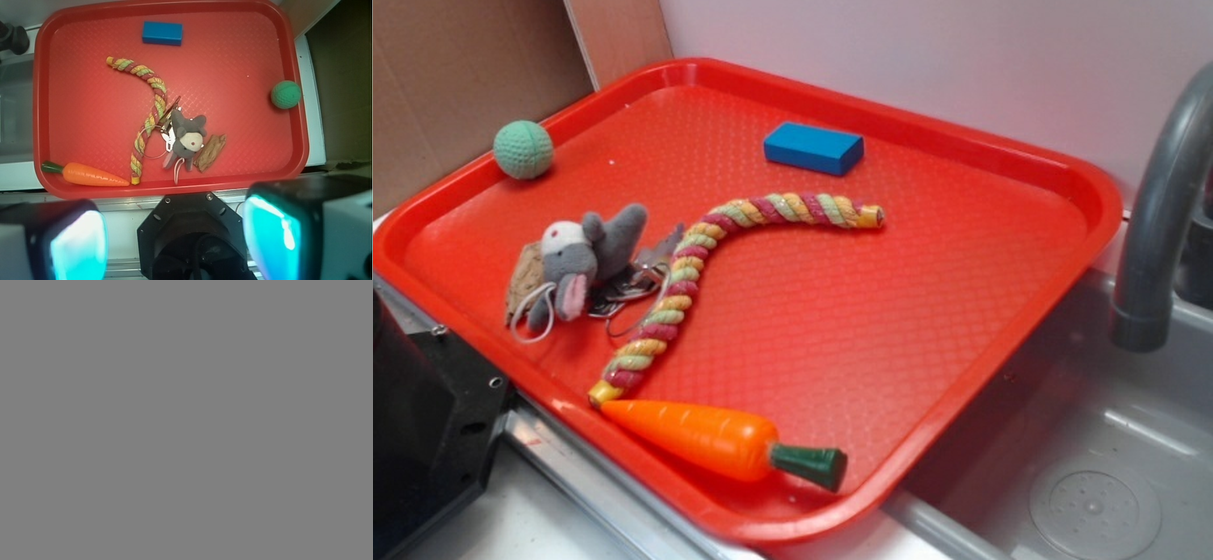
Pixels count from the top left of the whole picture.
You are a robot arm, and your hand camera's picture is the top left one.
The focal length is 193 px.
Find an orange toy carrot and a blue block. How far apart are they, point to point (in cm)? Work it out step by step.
Orange toy carrot: pixel (94, 174), depth ≈ 28.2 cm
Blue block: pixel (162, 33), depth ≈ 30.1 cm
Gap in the image plane ≈ 24.3 cm
Depth gap = 30.1 − 28.2 = 1.9 cm
Straight-line distance = √(gap in the image plane² + depth gap²) = √(24.3² + 1.9²) = 24.4 cm
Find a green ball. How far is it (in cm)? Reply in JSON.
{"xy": [285, 95], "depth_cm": 28.3}
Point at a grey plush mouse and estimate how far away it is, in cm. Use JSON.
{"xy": [185, 140], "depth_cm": 27.4}
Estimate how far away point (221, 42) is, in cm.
31.4
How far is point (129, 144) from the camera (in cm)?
30.0
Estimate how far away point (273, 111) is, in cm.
31.0
